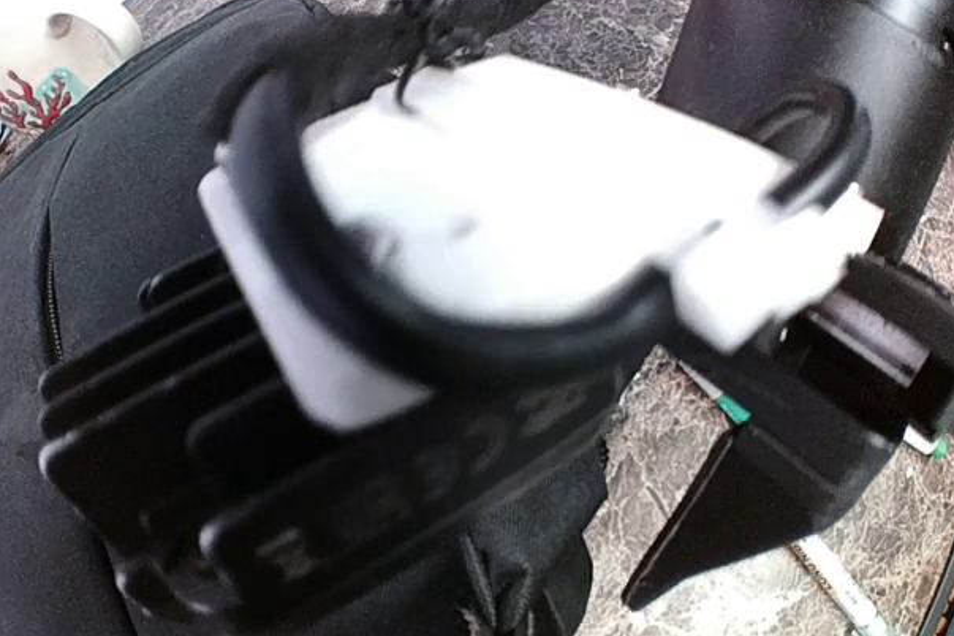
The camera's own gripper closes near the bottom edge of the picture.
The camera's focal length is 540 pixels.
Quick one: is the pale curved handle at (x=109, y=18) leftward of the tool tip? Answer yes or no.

yes

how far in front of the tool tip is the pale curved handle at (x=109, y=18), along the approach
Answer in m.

Estimated 0.153 m.

